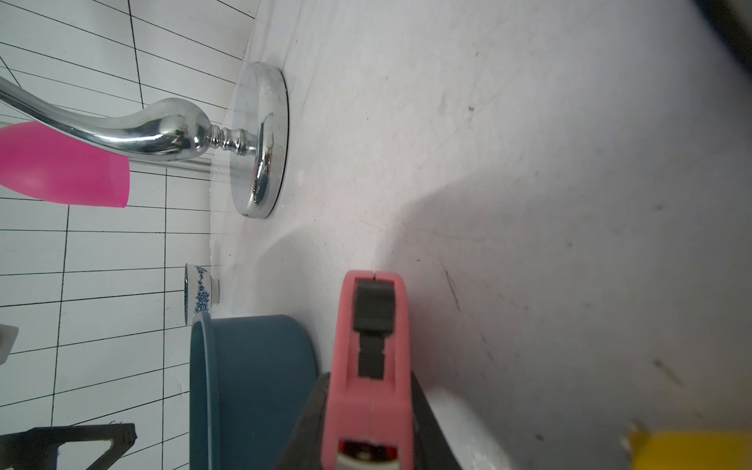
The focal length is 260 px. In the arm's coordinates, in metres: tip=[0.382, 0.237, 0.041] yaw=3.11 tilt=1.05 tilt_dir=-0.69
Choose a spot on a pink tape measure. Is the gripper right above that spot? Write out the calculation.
Pink tape measure: pixel (366, 428)
Going straight down, the gripper lands at: (416, 369)
Offset right in the picture ≈ 0.027 m (measured parallel to the ground, though from here the point appears left of the landing spot)
Offset up in the picture ≈ 0.005 m (measured parallel to the ground, though from here the point appears below the landing spot)
Picture right, in the arm's axes = (cos(yaw), sin(yaw)) = (cos(3.11), sin(3.11)) = (-1.000, 0.032)
Picture up, in the arm's axes = (-sin(yaw), cos(yaw)) = (-0.032, -1.000)
Move = offset right × picture right + offset up × picture up = 0.027 × (-1.000, 0.032) + 0.005 × (-0.032, -1.000) = (-0.027, -0.004) m
New position = tip + move = (0.382, 0.237) + (-0.027, -0.004) = (0.355, 0.233) m
Distance to move = √((-0.027)² + (-0.004)²) = 0.027 m
Lined up (within 0.02 m)? 0.027 ≥ 0.02, so no
